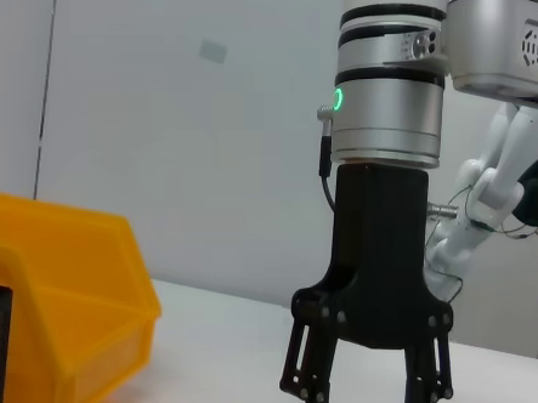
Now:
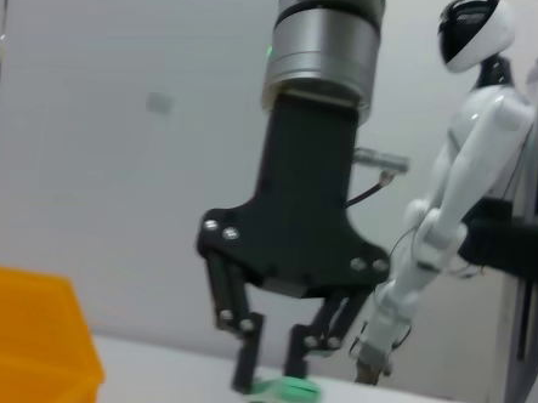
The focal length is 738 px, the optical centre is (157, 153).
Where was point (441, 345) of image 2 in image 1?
[490, 306]
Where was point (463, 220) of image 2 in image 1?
[520, 179]
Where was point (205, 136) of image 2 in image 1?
[261, 83]
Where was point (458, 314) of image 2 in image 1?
[509, 276]
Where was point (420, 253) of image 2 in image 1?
[474, 212]
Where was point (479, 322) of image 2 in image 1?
[530, 284]
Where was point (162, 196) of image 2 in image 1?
[215, 142]
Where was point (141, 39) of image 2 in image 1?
out of view
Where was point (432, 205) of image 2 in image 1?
[488, 165]
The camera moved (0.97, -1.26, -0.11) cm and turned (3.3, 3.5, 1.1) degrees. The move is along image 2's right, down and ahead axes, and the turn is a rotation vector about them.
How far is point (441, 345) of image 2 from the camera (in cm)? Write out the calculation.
In image 1: (490, 306)
Lens distortion: small
Without the rotation = (490, 306) rotated by (-3.3, -3.5, -1.1) degrees = (444, 340)
Shift in y = 340 − 345 = -5 px, too small to triangulate
Depth ≈ 240.8 cm
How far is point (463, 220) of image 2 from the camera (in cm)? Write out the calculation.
In image 1: (520, 179)
Lens distortion: small
Without the rotation = (520, 179) rotated by (-3.3, -3.5, -1.1) degrees = (467, 214)
Shift in y = 214 − 220 = -6 px, too small to triangulate
Depth ≈ 178.1 cm
